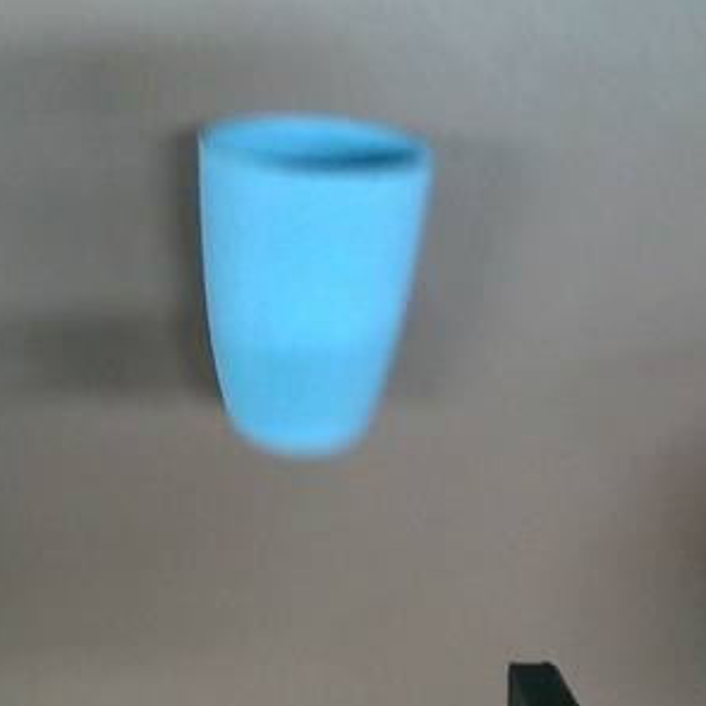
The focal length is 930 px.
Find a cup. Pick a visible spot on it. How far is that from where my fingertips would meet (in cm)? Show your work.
Where the fingertips would meet: pixel (237, 680), depth ≈ 16.4 cm
Cup: pixel (312, 278), depth ≈ 29.5 cm
Ahead = object depth - fingertip depth = 29.5 - 16.4 = 13.1 cm
Right of the fingertips ≈ 1.5 cm
Down from the fingertips ≈ -8.0 cm
Straight-line distance = √(ahead² + right² + down²) = √(13.1² + 1.5² + (-8.0)²) = 15.4 cm
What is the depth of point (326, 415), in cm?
32.4
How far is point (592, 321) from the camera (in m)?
0.363
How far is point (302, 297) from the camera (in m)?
0.298
